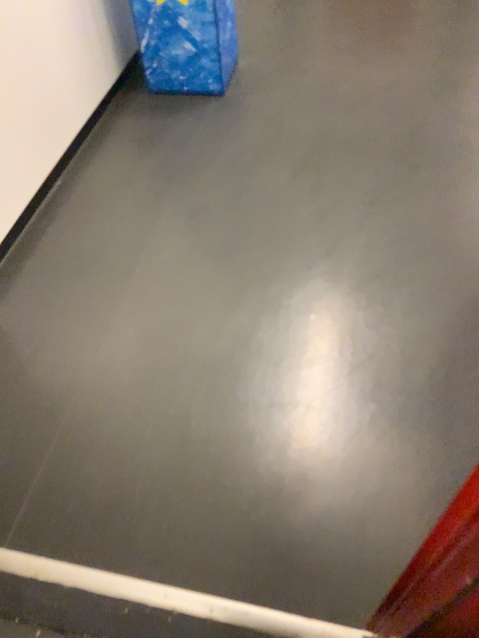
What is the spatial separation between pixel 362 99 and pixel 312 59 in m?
0.44

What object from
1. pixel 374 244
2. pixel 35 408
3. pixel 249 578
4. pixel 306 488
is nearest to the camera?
pixel 249 578

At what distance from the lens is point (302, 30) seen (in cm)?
278

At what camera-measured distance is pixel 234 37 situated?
2541 mm

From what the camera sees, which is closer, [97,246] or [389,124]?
[97,246]

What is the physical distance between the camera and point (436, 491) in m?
1.20

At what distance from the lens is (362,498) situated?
1.20m

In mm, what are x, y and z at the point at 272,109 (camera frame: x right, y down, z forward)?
(148, -896, 2312)

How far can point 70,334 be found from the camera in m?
1.57

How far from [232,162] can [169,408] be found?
1.11 m

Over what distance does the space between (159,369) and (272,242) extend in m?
0.60

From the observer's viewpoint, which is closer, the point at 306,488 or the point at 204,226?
the point at 306,488

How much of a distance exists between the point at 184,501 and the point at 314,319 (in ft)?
2.08

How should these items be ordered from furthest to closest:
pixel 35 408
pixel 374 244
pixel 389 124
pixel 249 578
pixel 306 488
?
pixel 389 124 > pixel 374 244 > pixel 35 408 > pixel 306 488 > pixel 249 578

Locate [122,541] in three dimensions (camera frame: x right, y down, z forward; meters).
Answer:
(-0.26, 0.51, 1.17)

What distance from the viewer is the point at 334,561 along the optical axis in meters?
1.12

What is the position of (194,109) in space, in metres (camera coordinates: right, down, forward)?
(-0.20, -0.91, 2.36)

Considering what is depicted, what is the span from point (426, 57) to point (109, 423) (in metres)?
2.28

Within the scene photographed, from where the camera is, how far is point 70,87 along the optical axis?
6.56 feet

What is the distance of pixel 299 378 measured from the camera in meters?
1.41

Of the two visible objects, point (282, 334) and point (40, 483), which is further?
point (282, 334)

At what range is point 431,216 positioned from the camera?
5.92 feet

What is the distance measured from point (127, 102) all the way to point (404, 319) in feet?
5.52
